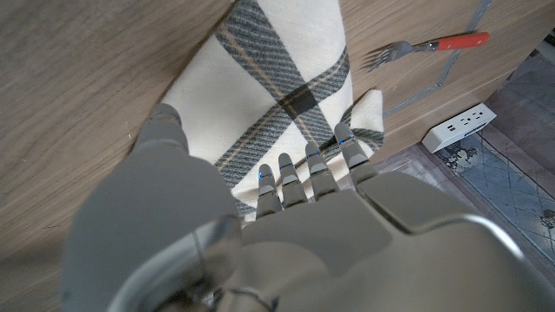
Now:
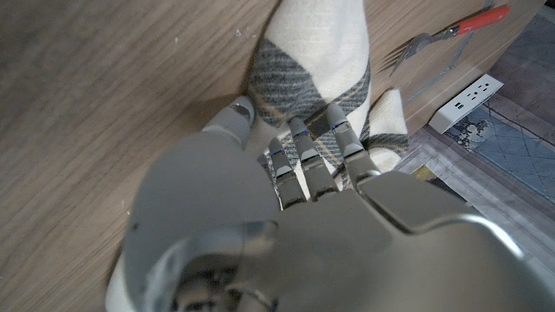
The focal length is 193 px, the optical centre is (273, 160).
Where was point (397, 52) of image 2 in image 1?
[377, 53]
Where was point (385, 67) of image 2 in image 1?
[366, 65]
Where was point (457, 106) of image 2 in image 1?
[449, 128]
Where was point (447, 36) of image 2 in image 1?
[427, 50]
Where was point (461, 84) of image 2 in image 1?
[456, 107]
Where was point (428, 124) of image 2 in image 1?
[421, 142]
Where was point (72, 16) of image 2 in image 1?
out of view
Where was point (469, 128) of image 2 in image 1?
[459, 153]
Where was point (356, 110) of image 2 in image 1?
[333, 96]
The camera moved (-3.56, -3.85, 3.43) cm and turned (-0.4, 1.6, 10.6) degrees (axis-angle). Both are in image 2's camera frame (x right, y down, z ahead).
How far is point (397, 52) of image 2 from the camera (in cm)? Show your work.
In image 1: (377, 53)
Lens distortion: small, but non-square pixels can throw off triangulation
Estimated depth: about 21.0 cm
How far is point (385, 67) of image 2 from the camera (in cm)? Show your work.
In image 1: (366, 65)
Lens distortion: small, but non-square pixels can throw off triangulation
Estimated depth: about 21.9 cm
